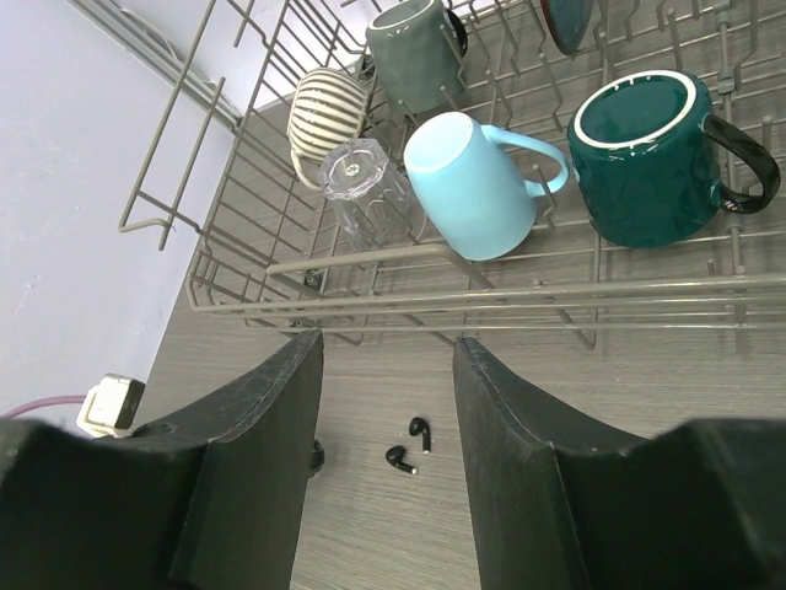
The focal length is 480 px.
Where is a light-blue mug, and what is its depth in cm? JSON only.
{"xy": [473, 193], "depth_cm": 35.1}
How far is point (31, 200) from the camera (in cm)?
66.3
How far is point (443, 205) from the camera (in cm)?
36.0
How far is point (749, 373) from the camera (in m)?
0.31
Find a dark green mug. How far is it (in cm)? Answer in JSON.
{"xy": [645, 134], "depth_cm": 27.7}
